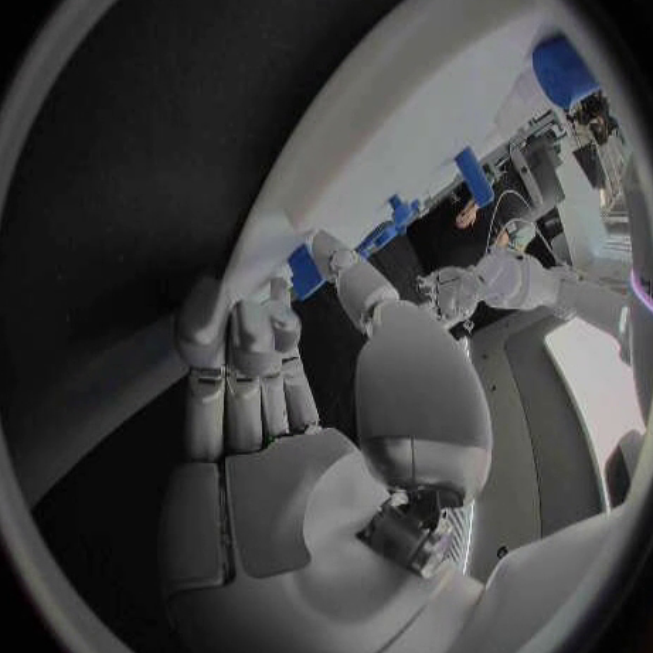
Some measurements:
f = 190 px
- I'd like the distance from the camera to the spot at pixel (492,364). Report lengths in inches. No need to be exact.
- Roughly 83 inches.
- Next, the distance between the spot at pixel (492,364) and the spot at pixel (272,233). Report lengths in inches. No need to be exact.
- Just about 125 inches.
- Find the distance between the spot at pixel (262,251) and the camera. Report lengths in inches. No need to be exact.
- The spot at pixel (262,251) sits about 4 inches away.
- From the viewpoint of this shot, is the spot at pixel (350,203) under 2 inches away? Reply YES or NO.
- NO
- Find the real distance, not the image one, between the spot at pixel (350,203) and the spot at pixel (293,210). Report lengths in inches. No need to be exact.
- Looks like 1 inch.
